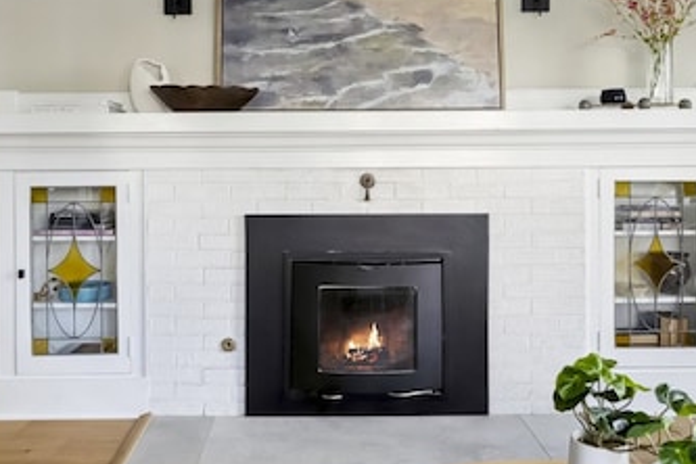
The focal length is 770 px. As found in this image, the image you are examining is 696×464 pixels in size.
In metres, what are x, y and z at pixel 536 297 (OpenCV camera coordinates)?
(0.74, 0.25, 3.04)

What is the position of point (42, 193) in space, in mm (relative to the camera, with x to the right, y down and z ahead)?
(-1216, -157, 3066)

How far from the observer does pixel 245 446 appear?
8.87 ft

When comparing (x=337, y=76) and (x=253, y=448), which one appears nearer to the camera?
(x=253, y=448)

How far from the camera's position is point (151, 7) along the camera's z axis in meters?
3.21

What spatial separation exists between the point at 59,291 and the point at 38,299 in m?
0.08

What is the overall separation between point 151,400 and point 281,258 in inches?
29.5

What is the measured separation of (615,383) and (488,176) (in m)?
1.74

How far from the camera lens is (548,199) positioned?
3022mm

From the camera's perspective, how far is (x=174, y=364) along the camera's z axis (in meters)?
3.04

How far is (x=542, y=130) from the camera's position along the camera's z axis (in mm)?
2921

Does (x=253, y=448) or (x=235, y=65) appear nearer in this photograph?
(x=253, y=448)

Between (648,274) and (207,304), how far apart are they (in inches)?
69.7

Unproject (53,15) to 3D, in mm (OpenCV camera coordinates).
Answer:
(-1247, -916, 3205)

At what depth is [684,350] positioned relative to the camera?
10.1 feet

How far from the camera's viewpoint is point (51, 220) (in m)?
3.08

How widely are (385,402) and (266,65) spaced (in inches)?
56.8

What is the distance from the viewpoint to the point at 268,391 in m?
3.02

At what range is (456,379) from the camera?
3.02 meters

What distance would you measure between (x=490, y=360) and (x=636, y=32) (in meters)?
1.52
